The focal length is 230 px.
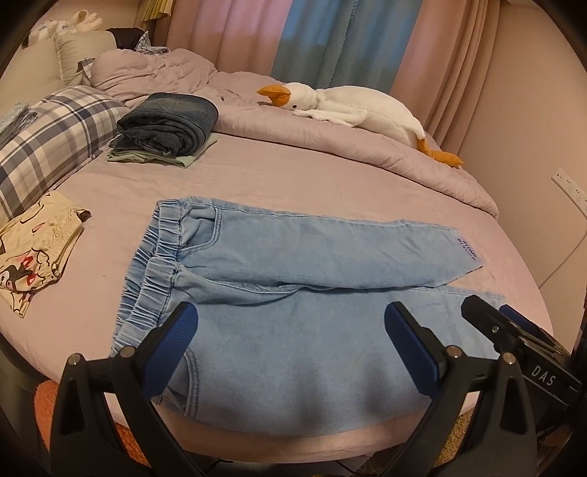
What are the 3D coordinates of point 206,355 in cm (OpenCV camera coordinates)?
(-8.0, 10.5, 17.6)

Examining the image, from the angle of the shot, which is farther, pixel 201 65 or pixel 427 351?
pixel 201 65

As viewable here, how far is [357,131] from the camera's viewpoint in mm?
665

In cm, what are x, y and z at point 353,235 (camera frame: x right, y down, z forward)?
(9.9, -0.8, 37.3)

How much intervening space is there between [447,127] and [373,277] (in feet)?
5.308

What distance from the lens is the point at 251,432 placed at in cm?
14.0

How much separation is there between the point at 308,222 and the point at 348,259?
3.79 inches

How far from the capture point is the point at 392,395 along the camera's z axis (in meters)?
0.188

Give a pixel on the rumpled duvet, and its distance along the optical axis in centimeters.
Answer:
[367,147], 62.8 centimeters

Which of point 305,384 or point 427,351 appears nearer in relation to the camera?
point 427,351

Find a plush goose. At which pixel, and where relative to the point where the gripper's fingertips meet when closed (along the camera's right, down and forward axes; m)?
(349, 106), offset (0.204, -0.534, 0.590)

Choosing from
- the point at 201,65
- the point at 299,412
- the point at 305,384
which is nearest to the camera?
the point at 299,412

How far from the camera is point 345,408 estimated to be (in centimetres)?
17.2

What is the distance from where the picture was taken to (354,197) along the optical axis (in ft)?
1.579

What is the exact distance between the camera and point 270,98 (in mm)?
729

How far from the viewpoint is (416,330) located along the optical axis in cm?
8.2

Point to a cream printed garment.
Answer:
(33, 246)

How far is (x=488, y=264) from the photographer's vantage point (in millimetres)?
431

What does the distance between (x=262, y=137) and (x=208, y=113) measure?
0.178m

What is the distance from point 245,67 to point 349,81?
653mm

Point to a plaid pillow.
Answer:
[48,139]
